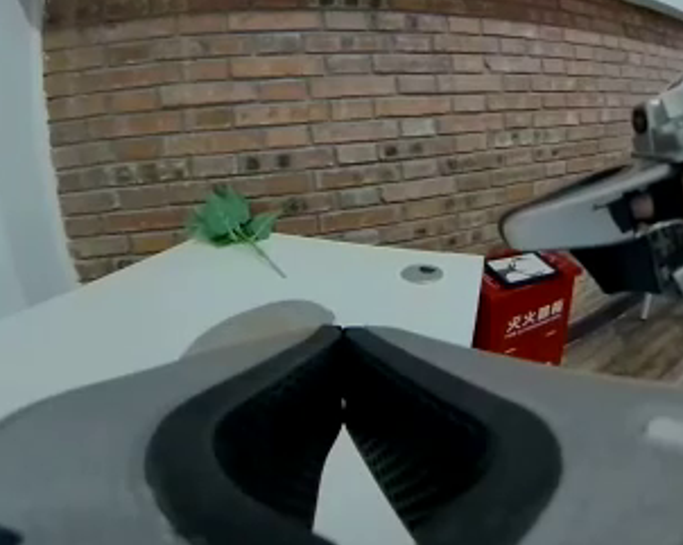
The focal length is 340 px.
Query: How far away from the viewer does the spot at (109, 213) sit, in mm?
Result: 762
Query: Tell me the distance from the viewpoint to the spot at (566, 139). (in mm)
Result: 1008
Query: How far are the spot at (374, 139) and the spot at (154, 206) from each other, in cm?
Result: 59.1
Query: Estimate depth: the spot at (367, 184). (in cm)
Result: 88.8
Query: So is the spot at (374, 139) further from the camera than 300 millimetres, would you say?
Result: Yes
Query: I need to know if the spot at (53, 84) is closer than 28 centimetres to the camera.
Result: No
